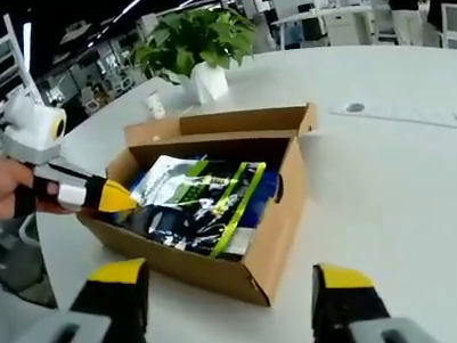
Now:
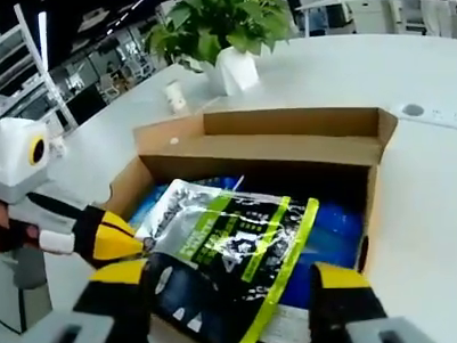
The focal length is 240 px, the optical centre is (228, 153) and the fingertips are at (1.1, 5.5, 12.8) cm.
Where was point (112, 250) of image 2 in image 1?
[114, 204]
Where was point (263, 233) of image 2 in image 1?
[228, 184]
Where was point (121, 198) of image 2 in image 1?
[114, 179]
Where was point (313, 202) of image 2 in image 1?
[262, 164]
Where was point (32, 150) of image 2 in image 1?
[56, 126]
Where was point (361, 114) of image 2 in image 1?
[303, 110]
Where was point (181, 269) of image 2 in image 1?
[170, 212]
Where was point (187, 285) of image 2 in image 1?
[174, 221]
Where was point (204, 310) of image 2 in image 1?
[186, 235]
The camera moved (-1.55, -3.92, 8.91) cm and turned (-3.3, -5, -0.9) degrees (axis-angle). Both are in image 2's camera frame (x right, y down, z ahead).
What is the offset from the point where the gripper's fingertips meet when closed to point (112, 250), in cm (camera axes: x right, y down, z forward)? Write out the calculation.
Same point in image 1: (114, 204)
Lens distortion: too large to triangulate
Depth by eye: about 18.4 cm
Right of the camera: about -10.4 cm
Down from the camera: about 8.6 cm
From the fingertips = (right, down, depth) - fingertips = (-10.4, 8.6, 18.4) - (1.1, 5.5, 12.8) = (-11.5, 3.1, 5.6) cm
Is that point where the fingertips would close? no
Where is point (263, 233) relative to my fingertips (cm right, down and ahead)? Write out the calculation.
Same point in image 1: (228, 184)
Lens distortion: small
With the camera's turn undone = (228, 184) rotated by (3.3, 5, 0.9) degrees = (249, 170)
Parallax in y = 170 - 233 = -63 px
Pixels from centre = 170 - 153 = 17 px
Depth = (focal length * move down - pixels from centre * move ahead) / parallax = (240 * (-3.92) - 17 * 8.91) / (-63) = (-940.8 - 151.47) / (-63) = -1092.27 / (-63) = 17.3 cm
Right of the camera: about 2.6 cm
Down from the camera: about 6.0 cm
From the fingertips = (right, down, depth) - fingertips = (2.6, 6.0, 17.3) - (1.1, 5.5, 12.8) = (1.5, 0.5, 4.5) cm
Is that point where the fingertips would close? no
